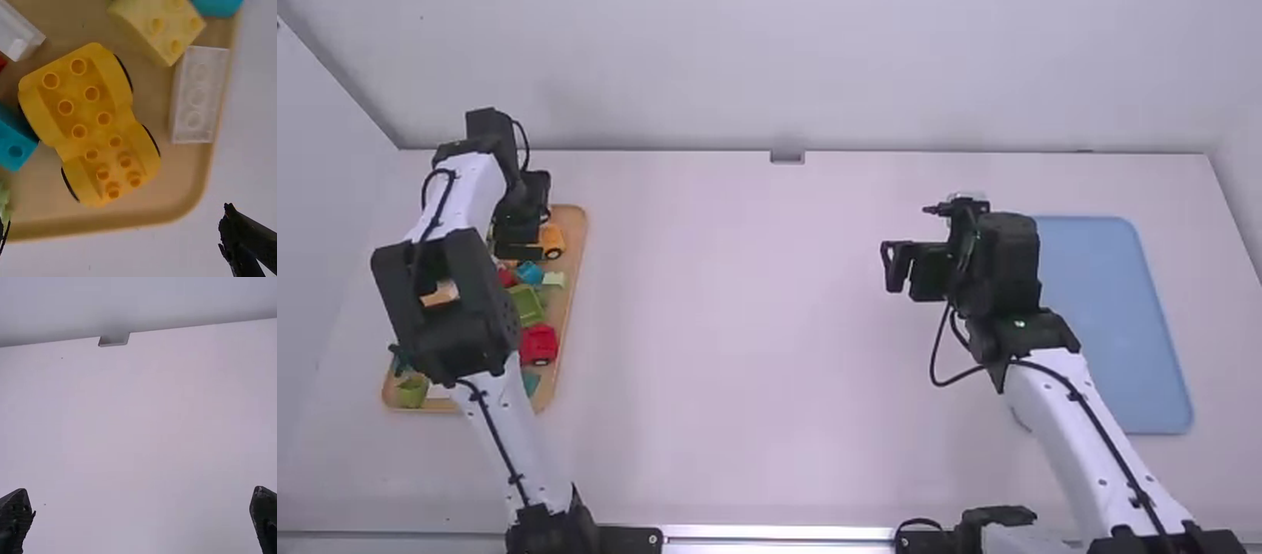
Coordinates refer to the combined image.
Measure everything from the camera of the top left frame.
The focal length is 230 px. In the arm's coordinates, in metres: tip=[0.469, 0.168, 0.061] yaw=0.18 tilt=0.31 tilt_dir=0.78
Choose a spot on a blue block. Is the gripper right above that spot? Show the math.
Blue block: at (2, 137)
Where the gripper would land: (92, 178)
Offset right in the image ≈ -0.047 m
Offset up in the image ≈ 0.029 m
Image right, in the arm's axes = (cos(yaw), sin(yaw)) = (cos(0.18), sin(0.18)) = (0.984, 0.179)
Image up, in the arm's axes = (-sin(yaw), cos(yaw)) = (-0.179, 0.984)
Move = offset right × image right + offset up × image up = -0.047 × (0.984, 0.179) + 0.029 × (-0.179, 0.984) = (-0.051, 0.020) m
Target = tip + move = (0.469, 0.168) + (-0.051, 0.020) = (0.418, 0.188) m
Distance to move = √((-0.051)² + 0.020²) = 0.055 m
Lined up (within 0.02 m)? 0.055 ≥ 0.02, so no
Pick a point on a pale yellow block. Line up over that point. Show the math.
Pale yellow block: at (160, 26)
Where the gripper would land: (92, 178)
Offset right in the image ≈ 0.041 m
Offset up in the image ≈ 0.085 m
Image right, in the arm's axes = (cos(yaw), sin(yaw)) = (cos(0.18), sin(0.18)) = (0.984, 0.179)
Image up, in the arm's axes = (-sin(yaw), cos(yaw)) = (-0.179, 0.984)
Move = offset right × image right + offset up × image up = 0.041 × (0.984, 0.179) + 0.085 × (-0.179, 0.984) = (0.025, 0.091) m
Target = tip + move = (0.469, 0.168) + (0.025, 0.091) = (0.494, 0.259) m
Distance to move = √(0.025² + 0.091²) = 0.094 m
Lined up before the move (within 0.02 m)? 0.094 ≥ 0.02, so no
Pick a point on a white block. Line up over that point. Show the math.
White block: at (200, 95)
Where the gripper would land: (92, 178)
Offset right in the image ≈ 0.078 m
Offset up in the image ≈ 0.046 m
Image right, in the arm's axes = (cos(yaw), sin(yaw)) = (cos(0.18), sin(0.18)) = (0.984, 0.179)
Image up, in the arm's axes = (-sin(yaw), cos(yaw)) = (-0.179, 0.984)
Move = offset right × image right + offset up × image up = 0.078 × (0.984, 0.179) + 0.046 × (-0.179, 0.984) = (0.069, 0.059) m
Target = tip + move = (0.469, 0.168) + (0.069, 0.059) = (0.538, 0.227) m
Distance to move = √(0.069² + 0.059²) = 0.091 m
Lined up before the move (within 0.02 m)? 0.091 ≥ 0.02, so no
